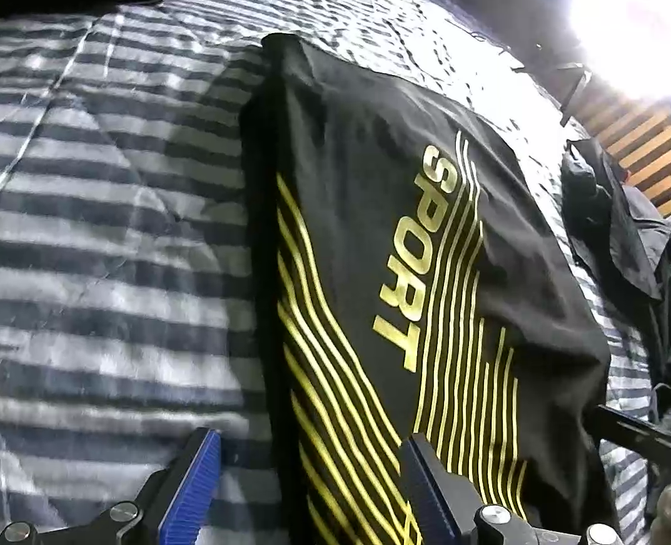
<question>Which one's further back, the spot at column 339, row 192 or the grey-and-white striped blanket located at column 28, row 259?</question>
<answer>spot at column 339, row 192</answer>
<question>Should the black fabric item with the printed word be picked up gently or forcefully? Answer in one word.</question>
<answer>Gently</answer>
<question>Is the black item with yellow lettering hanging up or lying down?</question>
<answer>It is lying down on the bedding.</answer>
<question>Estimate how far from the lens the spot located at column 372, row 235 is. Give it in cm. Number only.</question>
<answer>19</answer>
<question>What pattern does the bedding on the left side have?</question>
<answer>Dark and light grey stripes</answer>
